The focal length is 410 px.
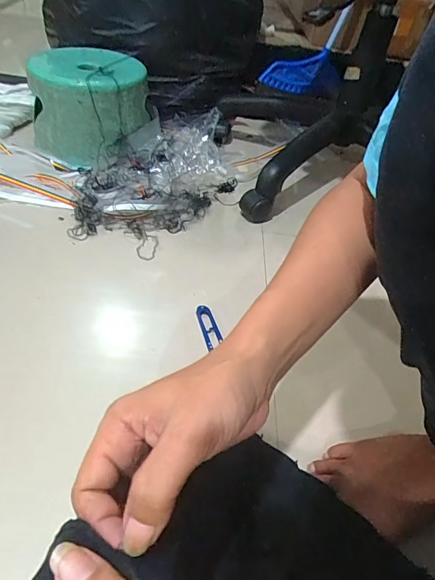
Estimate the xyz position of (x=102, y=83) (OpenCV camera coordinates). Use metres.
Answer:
(-0.208, -0.372, 0.739)

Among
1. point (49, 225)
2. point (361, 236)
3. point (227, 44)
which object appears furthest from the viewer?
point (227, 44)

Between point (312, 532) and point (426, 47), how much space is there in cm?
40.1

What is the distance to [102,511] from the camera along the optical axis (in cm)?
22.6

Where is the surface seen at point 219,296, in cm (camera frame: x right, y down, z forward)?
(0.4, 1.0, 64.4)

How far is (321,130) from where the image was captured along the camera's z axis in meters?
0.80

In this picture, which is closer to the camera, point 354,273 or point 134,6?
point 354,273

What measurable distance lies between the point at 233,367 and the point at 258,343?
0.03 meters

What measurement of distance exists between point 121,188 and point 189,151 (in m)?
0.16

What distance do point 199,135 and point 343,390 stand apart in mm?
594

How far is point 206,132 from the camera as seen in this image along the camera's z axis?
0.89 metres

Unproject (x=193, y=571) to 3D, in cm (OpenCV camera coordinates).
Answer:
(-2.2, 25.3, 36.8)

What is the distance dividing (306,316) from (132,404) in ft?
0.47

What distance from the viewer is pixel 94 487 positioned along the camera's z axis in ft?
0.76

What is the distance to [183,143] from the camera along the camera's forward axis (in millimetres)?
824

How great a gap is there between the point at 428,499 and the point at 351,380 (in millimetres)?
179

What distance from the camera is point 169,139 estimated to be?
834 millimetres

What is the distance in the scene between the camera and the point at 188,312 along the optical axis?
2.041 ft

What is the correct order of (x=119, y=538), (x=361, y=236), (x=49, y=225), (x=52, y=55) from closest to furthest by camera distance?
(x=119, y=538) → (x=361, y=236) → (x=49, y=225) → (x=52, y=55)

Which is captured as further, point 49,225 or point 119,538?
point 49,225

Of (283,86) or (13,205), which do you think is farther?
(283,86)

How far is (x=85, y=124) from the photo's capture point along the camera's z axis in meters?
0.78

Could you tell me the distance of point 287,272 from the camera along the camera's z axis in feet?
1.10
